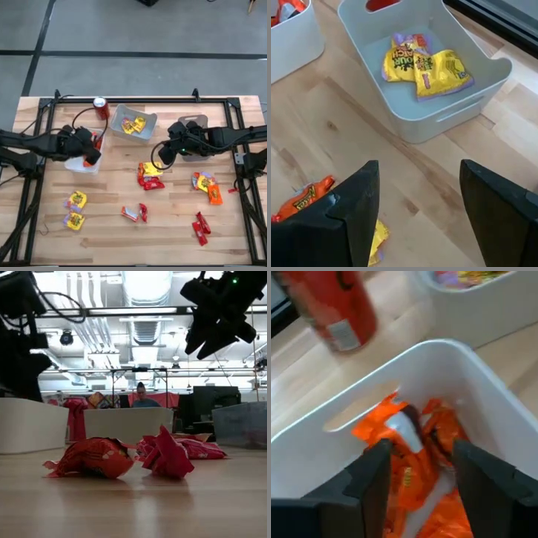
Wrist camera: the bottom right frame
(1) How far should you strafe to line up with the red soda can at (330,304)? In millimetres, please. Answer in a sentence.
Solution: The left-right offset of the red soda can at (330,304) with respect to the end effector is 66 mm left.
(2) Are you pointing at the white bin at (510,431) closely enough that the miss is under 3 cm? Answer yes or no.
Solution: No.
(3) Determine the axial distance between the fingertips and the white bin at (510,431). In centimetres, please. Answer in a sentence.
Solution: To be level with the white bin at (510,431), the gripper must still advance 2.9 cm.
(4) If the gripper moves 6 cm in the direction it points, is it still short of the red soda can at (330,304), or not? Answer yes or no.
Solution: Yes.
